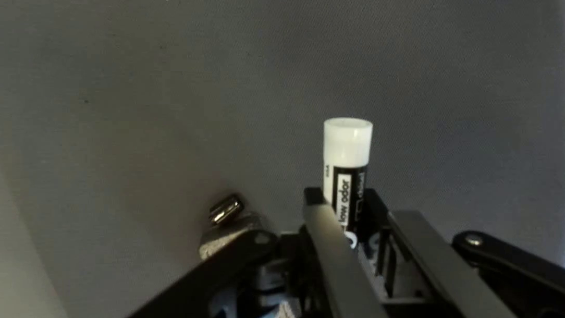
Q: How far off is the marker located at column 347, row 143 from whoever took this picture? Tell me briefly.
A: 14.2 centimetres, roughly.
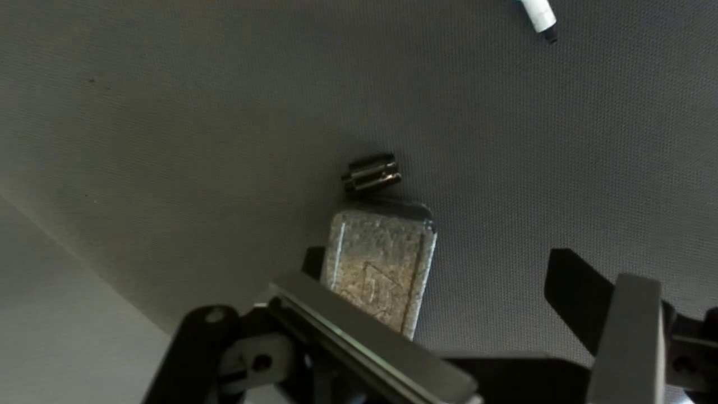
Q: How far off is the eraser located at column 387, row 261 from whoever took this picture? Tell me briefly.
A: 21.5 centimetres, roughly.
